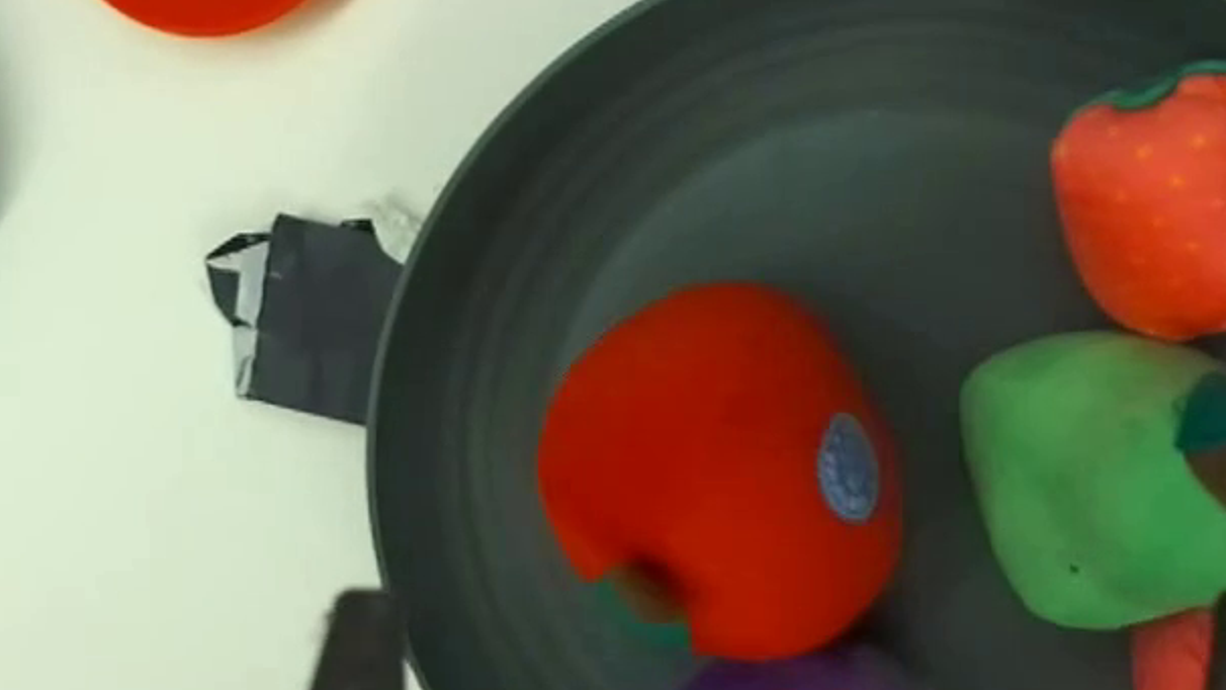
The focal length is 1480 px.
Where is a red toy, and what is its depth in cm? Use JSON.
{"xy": [717, 442], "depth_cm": 30.6}
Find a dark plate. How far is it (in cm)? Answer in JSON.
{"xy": [790, 134], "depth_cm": 34.8}
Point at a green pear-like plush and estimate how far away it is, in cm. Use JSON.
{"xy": [1140, 458], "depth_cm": 27.4}
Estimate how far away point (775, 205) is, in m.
0.353
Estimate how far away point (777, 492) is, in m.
0.307
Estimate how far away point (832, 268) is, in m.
0.354
